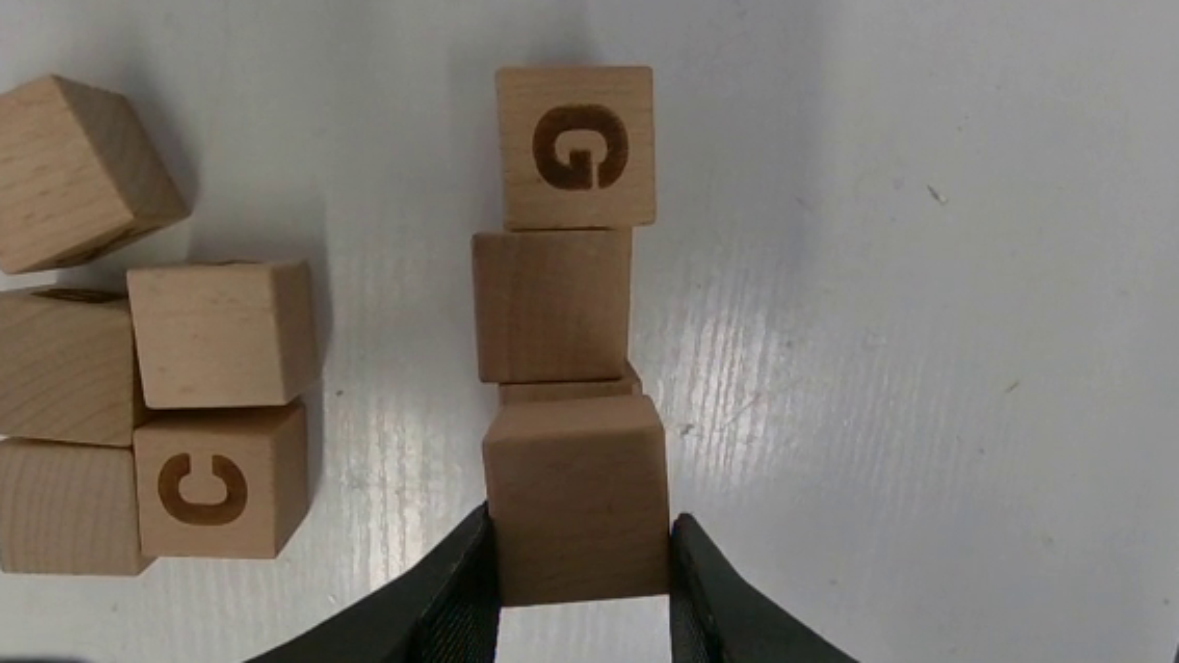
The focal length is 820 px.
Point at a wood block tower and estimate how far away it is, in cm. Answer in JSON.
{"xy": [556, 304], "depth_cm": 16.3}
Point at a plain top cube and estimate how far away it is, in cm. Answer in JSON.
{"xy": [574, 491], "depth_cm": 14.1}
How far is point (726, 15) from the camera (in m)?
0.192
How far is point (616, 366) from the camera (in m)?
0.168
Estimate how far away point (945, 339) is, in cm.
22.0
